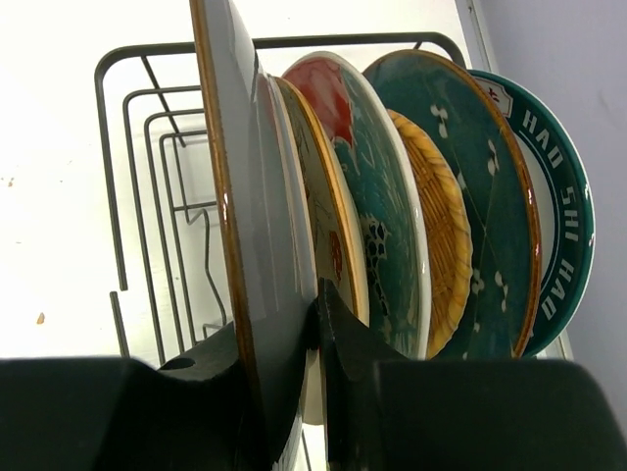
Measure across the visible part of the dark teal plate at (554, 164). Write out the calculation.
Real size ~ 12.3 cm
Edge pixels: (522, 88), (567, 323)
Apparent size = sqrt((567 - 522)**2 + (323 - 88)**2) = 239 px
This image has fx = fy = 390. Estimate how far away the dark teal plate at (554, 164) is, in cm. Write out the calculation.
Distance = focal length * real size / apparent size = 390 * 12.3 / 239 = 20.1 cm
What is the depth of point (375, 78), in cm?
23.8
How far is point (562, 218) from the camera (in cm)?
19.7
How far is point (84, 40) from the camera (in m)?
0.329
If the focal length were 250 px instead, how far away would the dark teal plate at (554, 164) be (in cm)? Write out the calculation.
Distance = focal length * real size / apparent size = 250 * 12.3 / 239 = 12.9 cm
